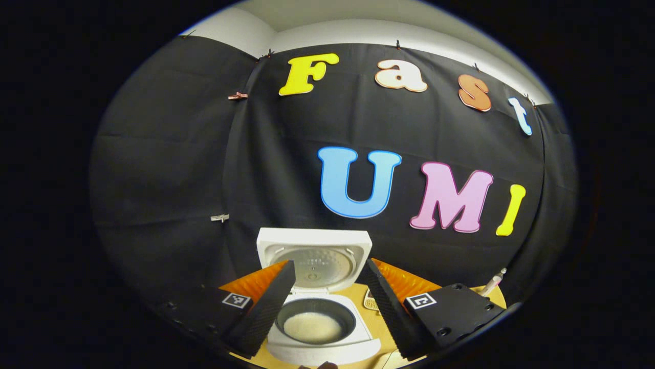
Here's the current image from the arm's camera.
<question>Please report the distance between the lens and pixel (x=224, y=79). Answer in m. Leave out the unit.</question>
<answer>0.567</answer>
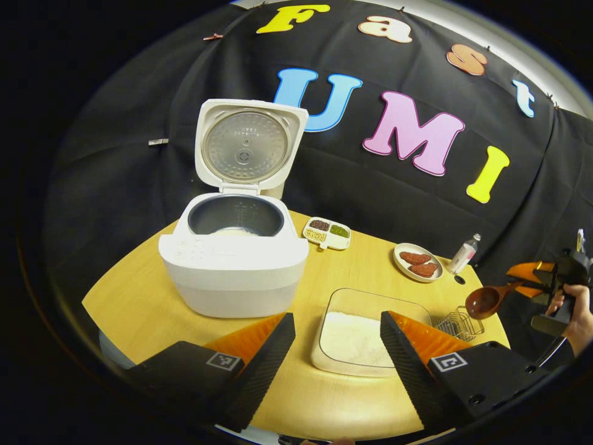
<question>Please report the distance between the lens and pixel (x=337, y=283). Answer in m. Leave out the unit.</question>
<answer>0.485</answer>
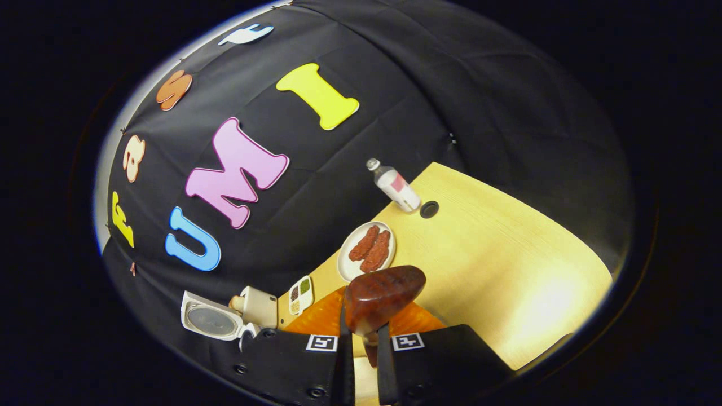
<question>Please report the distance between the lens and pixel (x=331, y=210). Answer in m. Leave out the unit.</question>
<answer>0.668</answer>
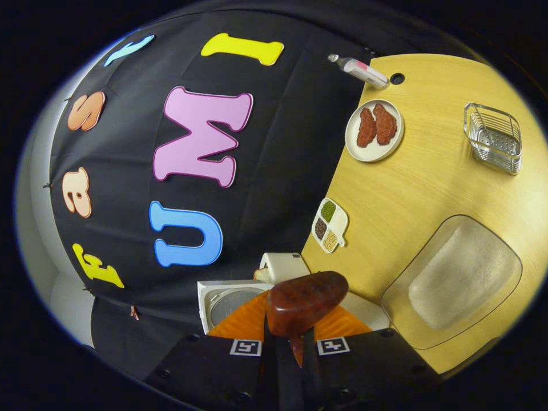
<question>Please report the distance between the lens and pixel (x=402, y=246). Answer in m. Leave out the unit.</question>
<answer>0.306</answer>
